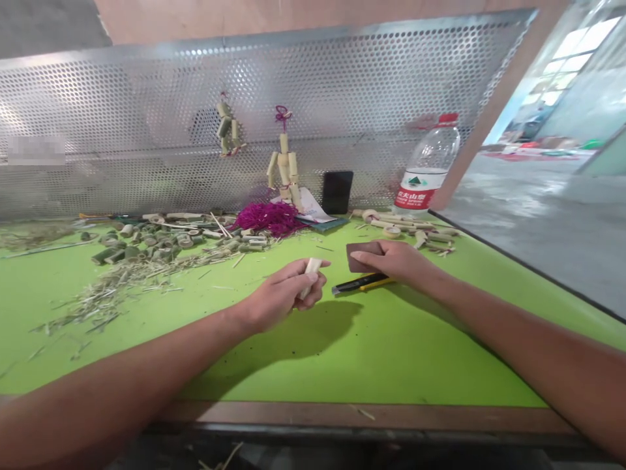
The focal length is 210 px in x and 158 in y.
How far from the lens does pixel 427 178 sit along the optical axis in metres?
0.58

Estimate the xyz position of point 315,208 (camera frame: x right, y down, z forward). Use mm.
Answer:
(5, -111, 673)

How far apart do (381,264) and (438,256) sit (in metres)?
0.22

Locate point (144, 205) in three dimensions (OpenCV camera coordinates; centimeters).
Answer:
(-67.2, -15.7, 70.5)

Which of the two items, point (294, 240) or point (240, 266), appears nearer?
point (240, 266)

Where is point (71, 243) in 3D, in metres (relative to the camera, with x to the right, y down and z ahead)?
(-0.706, 0.034, 0.472)

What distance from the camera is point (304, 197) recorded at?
0.65m

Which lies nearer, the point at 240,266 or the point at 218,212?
the point at 240,266

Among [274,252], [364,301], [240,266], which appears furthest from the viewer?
[274,252]

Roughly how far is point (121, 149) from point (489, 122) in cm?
257.4

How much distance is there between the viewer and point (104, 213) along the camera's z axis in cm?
61.8

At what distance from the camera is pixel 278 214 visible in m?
0.54

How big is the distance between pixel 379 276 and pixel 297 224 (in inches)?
10.96

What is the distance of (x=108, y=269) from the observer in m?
0.39

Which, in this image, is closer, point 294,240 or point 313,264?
point 313,264

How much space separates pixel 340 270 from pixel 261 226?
0.24 meters

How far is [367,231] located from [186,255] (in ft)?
1.56

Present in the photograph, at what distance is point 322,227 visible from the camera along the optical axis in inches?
22.29

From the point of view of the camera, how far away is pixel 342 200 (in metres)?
0.67

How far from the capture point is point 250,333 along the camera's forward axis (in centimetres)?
23.1

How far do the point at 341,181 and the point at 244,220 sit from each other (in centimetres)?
32.3

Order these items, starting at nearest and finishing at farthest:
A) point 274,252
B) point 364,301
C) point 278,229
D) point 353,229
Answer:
1. point 364,301
2. point 274,252
3. point 278,229
4. point 353,229

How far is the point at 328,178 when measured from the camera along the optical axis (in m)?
0.62
